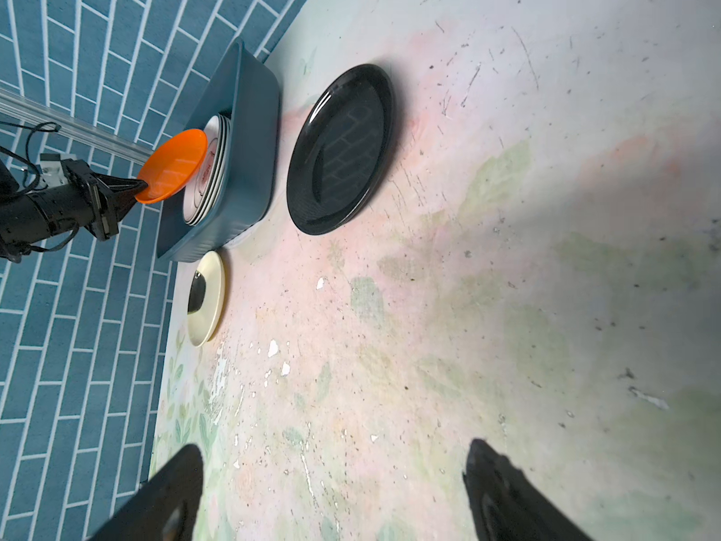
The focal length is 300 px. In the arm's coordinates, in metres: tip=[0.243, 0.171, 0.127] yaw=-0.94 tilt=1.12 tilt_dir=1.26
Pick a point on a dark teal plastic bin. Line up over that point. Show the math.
Dark teal plastic bin: pixel (254, 154)
Going straight down, the gripper lands at: (492, 432)
Gap right in the picture ≈ -0.214 m
Gap up in the picture ≈ 0.289 m
Picture right, in the arm's axes = (cos(yaw), sin(yaw)) = (cos(-0.94), sin(-0.94)) = (0.590, -0.808)
Picture up, in the arm's axes = (-sin(yaw), cos(yaw)) = (0.808, 0.590)
Move = gap right × picture right + gap up × picture up = -0.214 × (0.590, -0.808) + 0.289 × (0.808, 0.590) = (0.107, 0.343) m
New position = tip + move = (0.243, 0.171) + (0.107, 0.343) = (0.350, 0.514) m
Distance to move = √(0.107² + 0.343²) = 0.359 m
Lined up before the move (within 0.02 m)? 0.359 ≥ 0.02, so no
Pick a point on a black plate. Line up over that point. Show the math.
Black plate: pixel (340, 150)
Going straight down, the gripper lands at: (492, 432)
Gap right in the picture ≈ -0.094 m
Gap up in the picture ≈ 0.232 m
Picture right, in the arm's axes = (cos(yaw), sin(yaw)) = (cos(-0.94), sin(-0.94)) = (0.590, -0.808)
Picture up, in the arm's axes = (-sin(yaw), cos(yaw)) = (0.808, 0.590)
Move = gap right × picture right + gap up × picture up = -0.094 × (0.590, -0.808) + 0.232 × (0.808, 0.590) = (0.132, 0.213) m
New position = tip + move = (0.243, 0.171) + (0.132, 0.213) = (0.375, 0.384) m
Distance to move = √(0.132² + 0.213²) = 0.251 m
Lined up before the move (within 0.02 m)? 0.251 ≥ 0.02, so no
